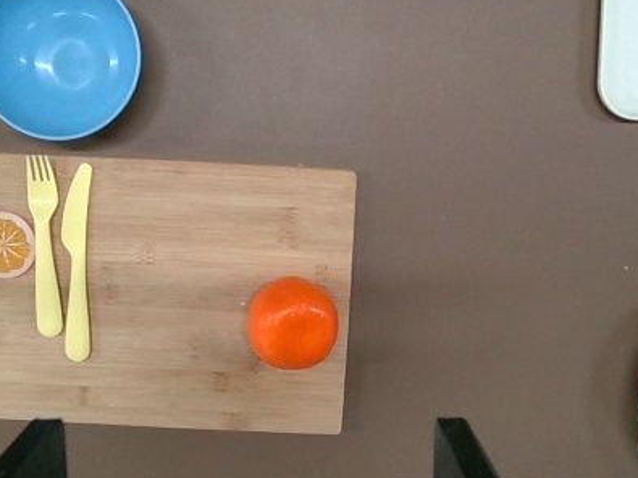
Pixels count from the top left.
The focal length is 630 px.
To tow the bamboo cutting board seen at (186, 236) toward the nearer side edge of the picture, do you pull it right?
1) no
2) yes
Answer: 1
Because of the bamboo cutting board seen at (186, 236), which side of the frame is the risky lane, left or right?
1) left
2) right
Answer: 1
